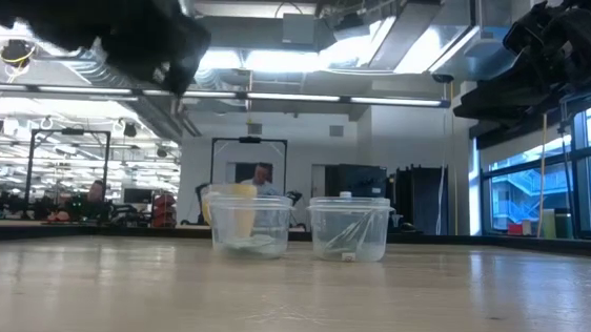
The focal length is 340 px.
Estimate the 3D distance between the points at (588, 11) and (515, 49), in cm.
7.2
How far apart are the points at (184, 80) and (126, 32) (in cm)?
7.0
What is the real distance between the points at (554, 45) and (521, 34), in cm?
4.5
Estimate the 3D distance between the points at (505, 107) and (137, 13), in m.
0.418
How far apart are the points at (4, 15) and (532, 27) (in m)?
0.509
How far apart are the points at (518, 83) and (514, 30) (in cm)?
8.4
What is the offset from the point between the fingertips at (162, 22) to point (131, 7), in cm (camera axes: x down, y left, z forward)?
0.1, 0.8, -1.3
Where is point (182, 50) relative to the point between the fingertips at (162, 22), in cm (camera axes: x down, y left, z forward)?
0.7, -0.5, 1.3
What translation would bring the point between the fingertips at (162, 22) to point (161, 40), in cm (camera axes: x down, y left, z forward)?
-0.1, 0.8, 2.1
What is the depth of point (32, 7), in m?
0.150
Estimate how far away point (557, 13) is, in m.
0.361
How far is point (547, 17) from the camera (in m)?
0.365
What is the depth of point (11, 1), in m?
0.148
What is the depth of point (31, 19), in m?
0.163
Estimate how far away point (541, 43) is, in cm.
38.5
